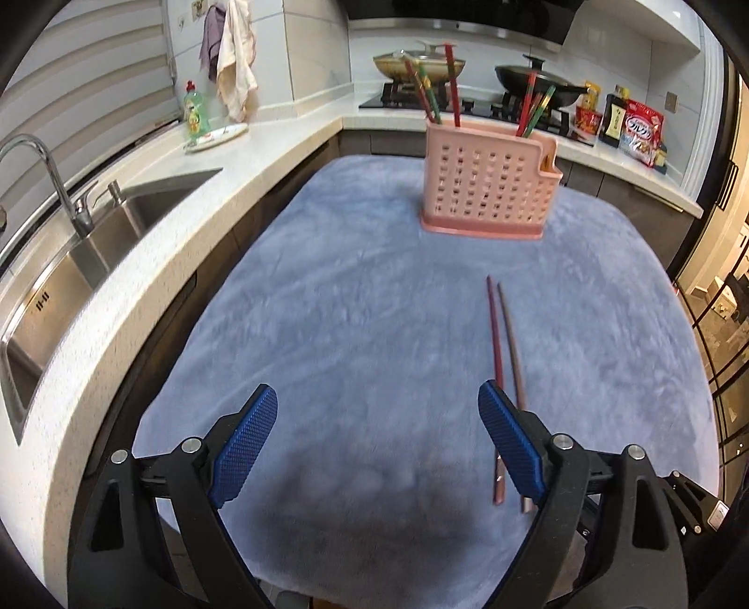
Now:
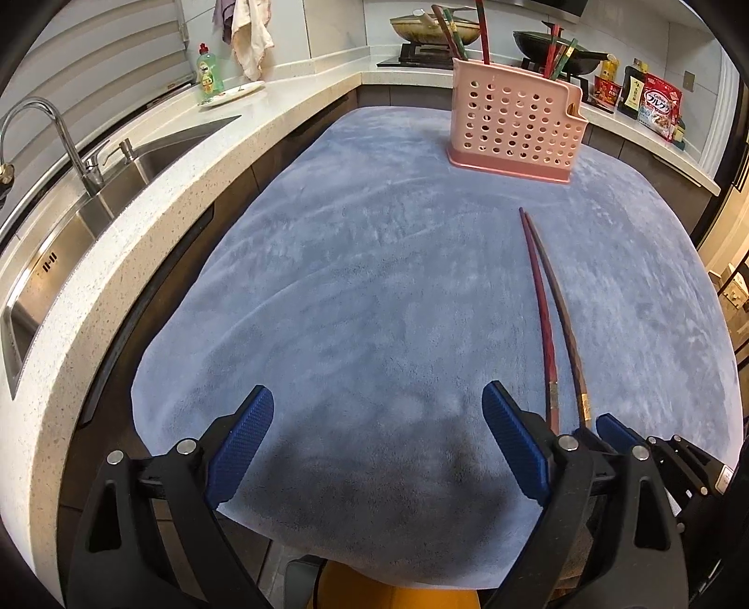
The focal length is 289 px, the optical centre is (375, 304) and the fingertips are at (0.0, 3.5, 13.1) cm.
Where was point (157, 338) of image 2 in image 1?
[151, 407]
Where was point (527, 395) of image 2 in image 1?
[477, 467]
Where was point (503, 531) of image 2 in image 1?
[451, 579]
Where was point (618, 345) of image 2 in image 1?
[575, 411]
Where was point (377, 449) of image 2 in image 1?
[342, 513]
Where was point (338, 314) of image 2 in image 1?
[308, 396]
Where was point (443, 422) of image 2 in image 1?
[398, 493]
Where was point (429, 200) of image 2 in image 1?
[397, 274]
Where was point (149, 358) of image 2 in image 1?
[146, 424]
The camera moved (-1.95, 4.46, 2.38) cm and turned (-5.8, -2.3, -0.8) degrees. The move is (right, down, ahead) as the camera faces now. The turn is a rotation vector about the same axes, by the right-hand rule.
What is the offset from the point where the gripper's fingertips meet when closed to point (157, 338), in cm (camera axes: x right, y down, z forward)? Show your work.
In image 1: (151, 407)
Lens distortion: too large to triangulate
Estimated depth ~ 19.2 cm
Right of the camera ~ -18.6 cm
Down from the camera ~ 2.9 cm
Offset = (right, down, depth) - fingertips = (-18.6, 2.9, 19.2) - (0.0, 3.5, 13.1) = (-18.6, -0.6, 6.1) cm
Between the fingers? no
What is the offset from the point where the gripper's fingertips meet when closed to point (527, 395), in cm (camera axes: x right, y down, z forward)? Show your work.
In image 1: (477, 467)
Lens distortion: too large to triangulate
Estimated depth ~ 16.8 cm
Right of the camera ~ 10.2 cm
Down from the camera ~ 6.1 cm
Offset = (right, down, depth) - fingertips = (10.2, 6.1, 16.8) - (0.0, 3.5, 13.1) = (10.2, 2.6, 3.7) cm
Between the fingers? no
